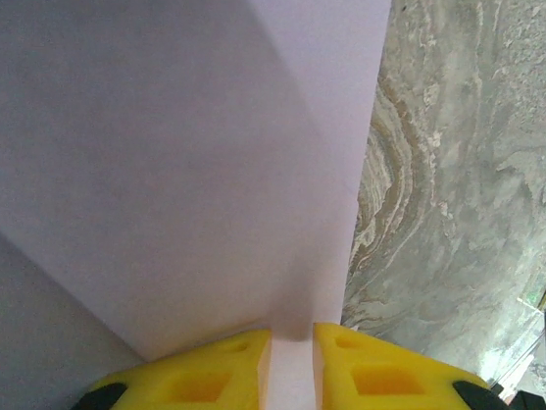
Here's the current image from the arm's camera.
[request] i need the depth for the paper at <178, 140>
[reply] 5.5 cm
[request] What's the depth of point <320, 227> in this frame?
[reply] 8.7 cm
[request] depth of point <307, 306>
[reply] 9.9 cm
